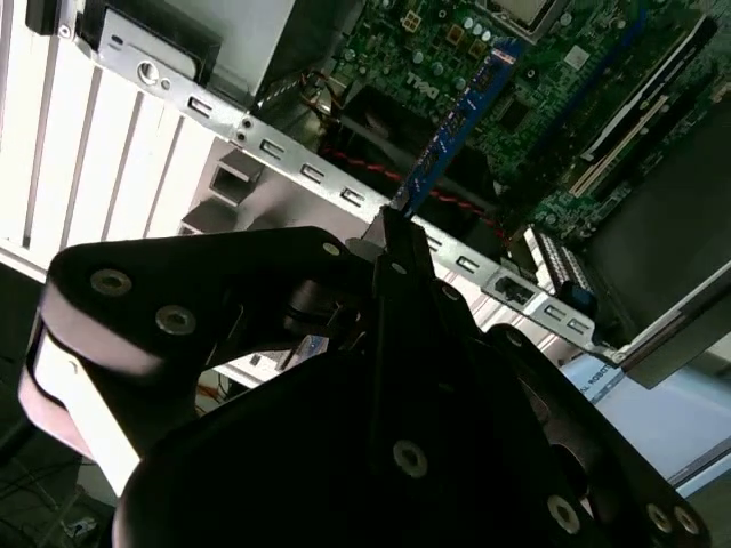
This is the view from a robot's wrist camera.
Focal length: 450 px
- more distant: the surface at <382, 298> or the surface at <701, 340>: the surface at <701, 340>
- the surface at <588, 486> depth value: 0.10 m
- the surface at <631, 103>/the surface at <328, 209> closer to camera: the surface at <631, 103>
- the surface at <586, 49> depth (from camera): 0.31 m
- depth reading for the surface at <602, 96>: 0.28 m
